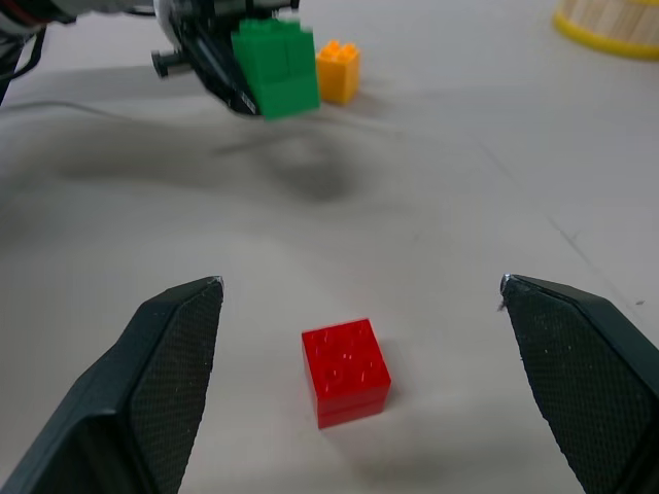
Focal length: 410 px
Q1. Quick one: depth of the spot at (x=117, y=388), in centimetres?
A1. Estimated at 5.8 cm.

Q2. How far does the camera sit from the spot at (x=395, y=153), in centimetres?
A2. 31.2 cm from the camera.

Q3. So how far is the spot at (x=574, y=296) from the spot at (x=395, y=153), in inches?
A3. I get 9.8 in.

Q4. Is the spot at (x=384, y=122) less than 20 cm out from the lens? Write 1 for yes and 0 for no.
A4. 0

